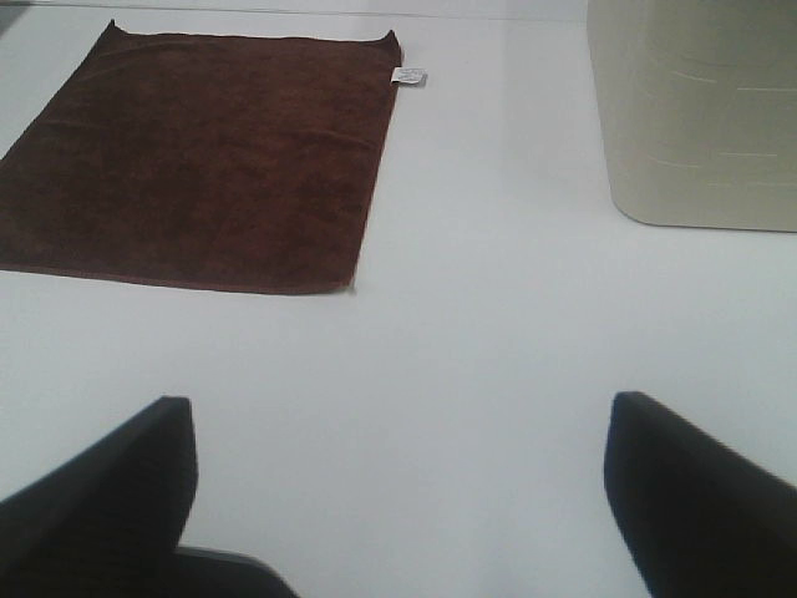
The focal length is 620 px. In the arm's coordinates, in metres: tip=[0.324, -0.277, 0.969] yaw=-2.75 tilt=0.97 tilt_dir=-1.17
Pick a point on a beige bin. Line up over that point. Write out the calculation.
Beige bin: at (697, 112)
Going straight down, the gripper lands: below the image
Offset right in the image ~ 0.186 m
Offset up in the image ~ 0.257 m
Image right, in the arm's axes = (cos(yaw), sin(yaw)) = (cos(-2.75), sin(-2.75)) = (-0.924, -0.382)
Image up, in the arm's axes = (-sin(yaw), cos(yaw)) = (0.382, -0.924)
Move = offset right * image right + offset up * image up = 0.186 * (-0.924, -0.382) + 0.257 * (0.382, -0.924) = (-0.074, -0.309) m
Target = tip + move = (0.324, -0.277) + (-0.074, -0.309) = (0.250, -0.586) m
Distance to move = sqrt((-0.074)**2 + (-0.309)**2) = 0.318 m
Lined up before the move (within 0.02 m)? 0.318 >= 0.02, so no
